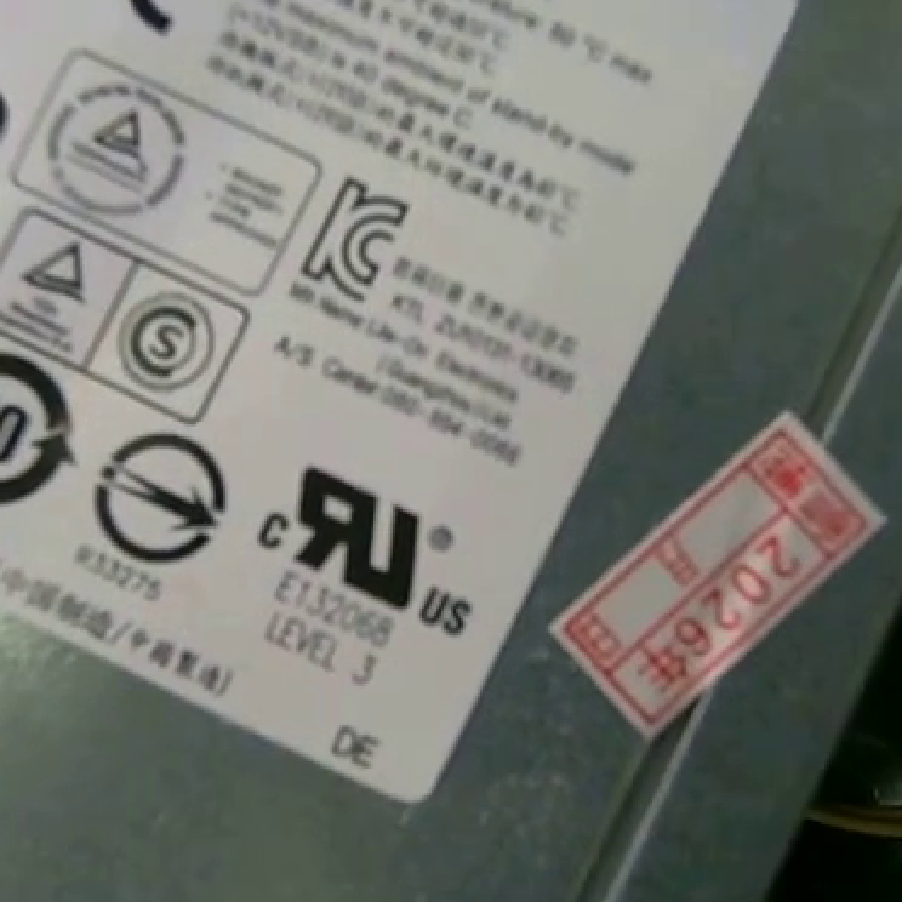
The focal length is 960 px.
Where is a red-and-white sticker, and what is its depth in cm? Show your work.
Position in the image: (716, 573)
Opposite edges: (598, 685), (838, 465)
Span in pixels = √((838 - 598)² + (685 - 465)²) = 326 px
Actual span ≈ 1.5 cm
Distance from the camera = focal length × actual span / span in pixels = 960 × 1.5 / 326 = 4.4 cm
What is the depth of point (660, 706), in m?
0.04
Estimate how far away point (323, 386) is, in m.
0.04
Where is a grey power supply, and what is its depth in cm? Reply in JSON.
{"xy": [823, 277], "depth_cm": 4.5}
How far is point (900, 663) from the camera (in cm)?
19.8
